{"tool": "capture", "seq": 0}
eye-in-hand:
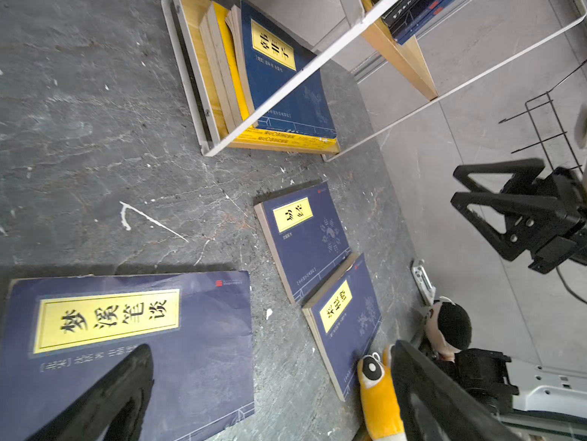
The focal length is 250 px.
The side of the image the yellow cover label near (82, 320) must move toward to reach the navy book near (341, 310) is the right.
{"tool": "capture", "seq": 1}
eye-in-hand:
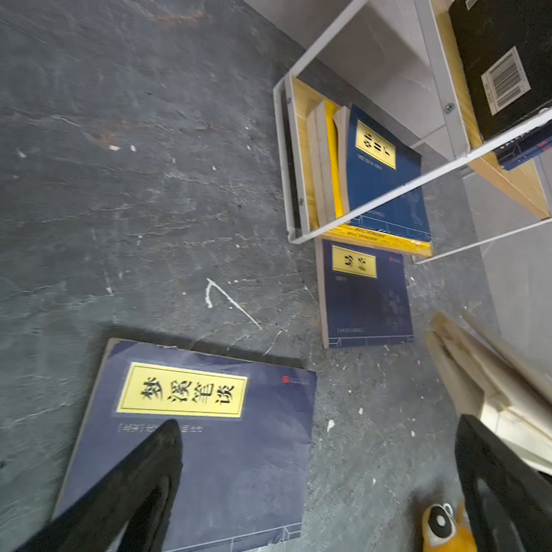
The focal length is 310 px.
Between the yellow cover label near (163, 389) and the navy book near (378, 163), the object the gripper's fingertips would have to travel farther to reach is the navy book.
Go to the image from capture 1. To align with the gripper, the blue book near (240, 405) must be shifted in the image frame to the right.
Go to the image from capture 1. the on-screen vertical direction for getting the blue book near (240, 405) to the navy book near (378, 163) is up
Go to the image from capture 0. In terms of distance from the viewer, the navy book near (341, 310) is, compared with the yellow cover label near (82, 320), farther.
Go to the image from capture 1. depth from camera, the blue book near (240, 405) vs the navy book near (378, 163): closer
